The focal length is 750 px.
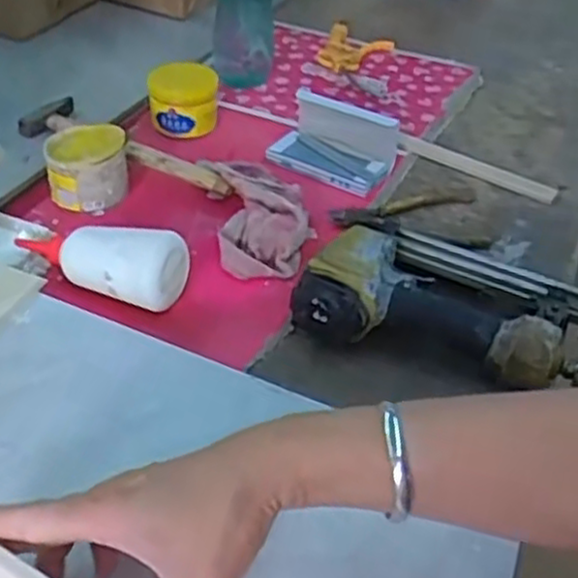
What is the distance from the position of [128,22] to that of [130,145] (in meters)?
0.404

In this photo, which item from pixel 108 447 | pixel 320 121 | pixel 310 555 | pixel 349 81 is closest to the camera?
pixel 310 555

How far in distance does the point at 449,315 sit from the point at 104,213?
35.8cm

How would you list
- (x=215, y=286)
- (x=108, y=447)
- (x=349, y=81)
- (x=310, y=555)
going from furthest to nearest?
(x=349, y=81)
(x=215, y=286)
(x=108, y=447)
(x=310, y=555)

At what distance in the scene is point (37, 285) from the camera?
1.978 ft

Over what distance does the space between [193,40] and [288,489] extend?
843 millimetres

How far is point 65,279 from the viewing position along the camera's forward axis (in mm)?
640

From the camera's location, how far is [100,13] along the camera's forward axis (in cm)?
110.5

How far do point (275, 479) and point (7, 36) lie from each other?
2.912 ft

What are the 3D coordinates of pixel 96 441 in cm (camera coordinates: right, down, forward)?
(-12.8, 10.0, 50.0)

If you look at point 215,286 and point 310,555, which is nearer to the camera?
point 310,555

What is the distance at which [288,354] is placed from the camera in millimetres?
594

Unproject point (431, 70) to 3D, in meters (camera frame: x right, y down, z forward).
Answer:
(0.198, -0.304, 1.023)

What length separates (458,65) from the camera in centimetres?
101.8

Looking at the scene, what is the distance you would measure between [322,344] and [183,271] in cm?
13.0

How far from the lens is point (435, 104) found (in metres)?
0.953

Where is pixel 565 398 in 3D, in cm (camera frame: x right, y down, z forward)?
(13.9, 5.5, 38.5)

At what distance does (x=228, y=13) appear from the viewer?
954 millimetres

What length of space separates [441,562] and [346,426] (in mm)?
110

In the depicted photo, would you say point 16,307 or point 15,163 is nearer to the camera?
point 16,307

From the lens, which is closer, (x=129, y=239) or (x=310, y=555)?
(x=310, y=555)

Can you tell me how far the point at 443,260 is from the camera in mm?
645

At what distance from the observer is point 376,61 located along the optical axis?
1.027 metres
